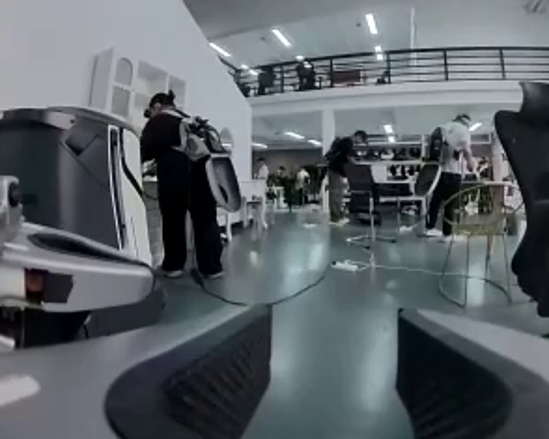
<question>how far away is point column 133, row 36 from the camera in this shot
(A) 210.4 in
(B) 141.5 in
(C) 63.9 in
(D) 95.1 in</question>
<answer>D</answer>
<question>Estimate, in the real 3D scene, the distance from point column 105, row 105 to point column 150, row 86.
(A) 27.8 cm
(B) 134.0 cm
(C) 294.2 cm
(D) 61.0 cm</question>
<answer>D</answer>
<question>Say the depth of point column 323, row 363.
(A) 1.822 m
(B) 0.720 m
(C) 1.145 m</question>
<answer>C</answer>
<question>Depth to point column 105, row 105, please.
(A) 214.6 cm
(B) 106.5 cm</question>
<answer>A</answer>
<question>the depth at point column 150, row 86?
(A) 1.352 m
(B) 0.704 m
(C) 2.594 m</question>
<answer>C</answer>
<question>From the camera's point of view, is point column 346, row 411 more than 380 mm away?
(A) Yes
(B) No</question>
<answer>A</answer>
